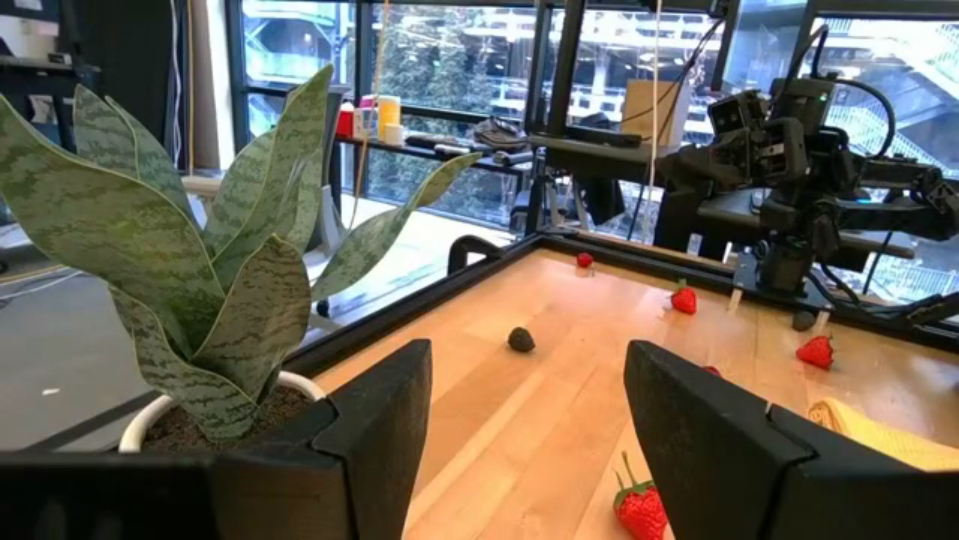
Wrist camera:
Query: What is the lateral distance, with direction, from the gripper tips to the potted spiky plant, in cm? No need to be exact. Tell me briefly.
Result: From here, 11 cm to the left.
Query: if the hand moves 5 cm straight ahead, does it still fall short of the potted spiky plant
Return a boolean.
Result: True
